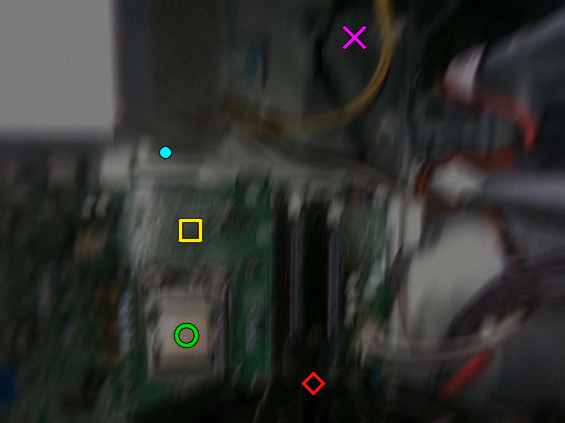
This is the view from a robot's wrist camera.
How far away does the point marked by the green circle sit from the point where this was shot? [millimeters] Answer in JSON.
{"answer_mm": 203}
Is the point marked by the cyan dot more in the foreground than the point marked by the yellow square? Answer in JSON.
{"answer": true}
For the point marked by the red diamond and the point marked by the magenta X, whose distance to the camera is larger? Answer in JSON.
{"answer": "point marked by the magenta X"}
